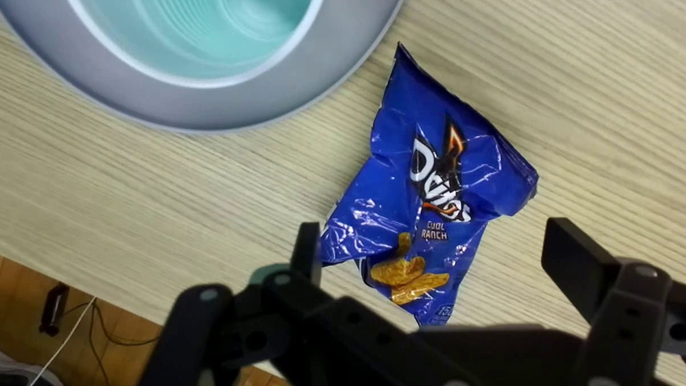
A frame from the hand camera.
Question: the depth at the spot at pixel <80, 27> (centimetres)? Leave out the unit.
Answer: 25.6

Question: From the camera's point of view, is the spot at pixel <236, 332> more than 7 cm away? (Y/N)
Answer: Y

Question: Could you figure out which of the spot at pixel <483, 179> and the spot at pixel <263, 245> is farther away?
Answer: spot at pixel <263, 245>

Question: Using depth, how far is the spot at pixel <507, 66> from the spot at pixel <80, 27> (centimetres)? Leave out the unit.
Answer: 25.9

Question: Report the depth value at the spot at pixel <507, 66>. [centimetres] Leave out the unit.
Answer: 25.2

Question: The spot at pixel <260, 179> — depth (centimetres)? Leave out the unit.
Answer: 28.8

